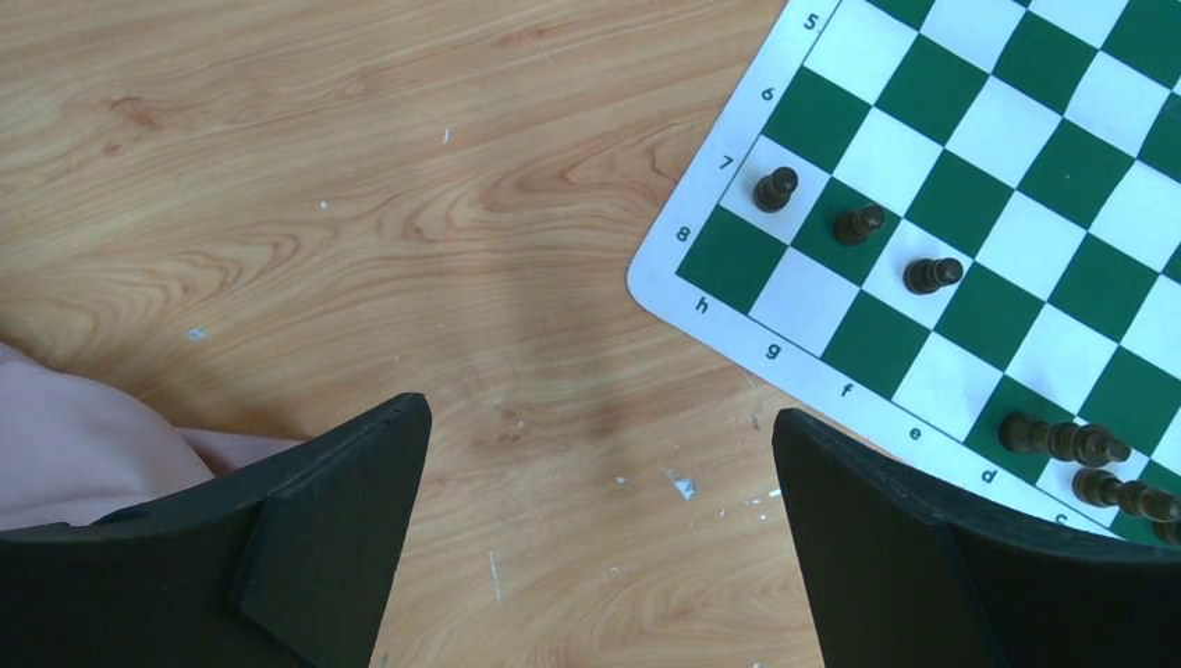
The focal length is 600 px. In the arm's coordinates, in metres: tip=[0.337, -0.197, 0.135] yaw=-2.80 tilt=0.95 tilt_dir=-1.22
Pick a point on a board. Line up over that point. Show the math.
Board: pixel (974, 112)
Going straight down, the gripper lands at: (606, 400)
Gap right in the picture: about 0.165 m
Gap up in the picture: about 0.132 m
Picture right, in the arm's axes = (cos(yaw), sin(yaw)) = (cos(-2.80), sin(-2.80)) = (-0.942, -0.335)
Picture up, in the arm's axes = (-sin(yaw), cos(yaw)) = (0.335, -0.942)
Move = gap right * picture right + gap up * picture up = 0.165 * (-0.942, -0.335) + 0.132 * (0.335, -0.942) = (-0.111, -0.180) m
Goal = tip + move = (0.337, -0.197) + (-0.111, -0.180) = (0.226, -0.377) m
Length of the move = sqrt((-0.111)^2 + (-0.180)^2) = 0.211 m
Lined up to begin with (within 0.02 m)? 0.211 >= 0.02, so no
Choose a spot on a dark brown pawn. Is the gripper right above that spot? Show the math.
Dark brown pawn: pixel (862, 221)
Going straight down, the gripper lands at: (606, 400)
Gap right in the picture: about 0.104 m
Gap up in the picture: about 0.075 m
Picture right, in the arm's axes = (cos(yaw), sin(yaw)) = (cos(-2.80), sin(-2.80)) = (-0.942, -0.335)
Picture up, in the arm's axes = (-sin(yaw), cos(yaw)) = (0.335, -0.942)
Move = gap right * picture right + gap up * picture up = 0.104 * (-0.942, -0.335) + 0.075 * (0.335, -0.942) = (-0.073, -0.105) m
Goal = tip + move = (0.337, -0.197) + (-0.073, -0.105) = (0.264, -0.302) m
Length of the move = sqrt((-0.073)^2 + (-0.105)^2) = 0.128 m
Lined up (within 0.02 m)? 0.128 >= 0.02, so no
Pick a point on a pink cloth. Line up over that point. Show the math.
Pink cloth: pixel (96, 455)
Going straight down, the gripper lands at: (606, 400)
Gap right in the picture: about -0.176 m
Gap up in the picture: about -0.020 m
Picture right, in the arm's axes = (cos(yaw), sin(yaw)) = (cos(-2.80), sin(-2.80)) = (-0.942, -0.335)
Picture up, in the arm's axes = (-sin(yaw), cos(yaw)) = (0.335, -0.942)
Move = gap right * picture right + gap up * picture up = -0.176 * (-0.942, -0.335) + (-0.020) * (0.335, -0.942) = (0.159, 0.078) m
Goal = tip + move = (0.337, -0.197) + (0.159, 0.078) = (0.496, -0.119) m
Length of the move = sqrt(0.159^2 + 0.078^2) = 0.177 m
Lined up to begin with (within 0.02 m)? 0.177 >= 0.02, so no
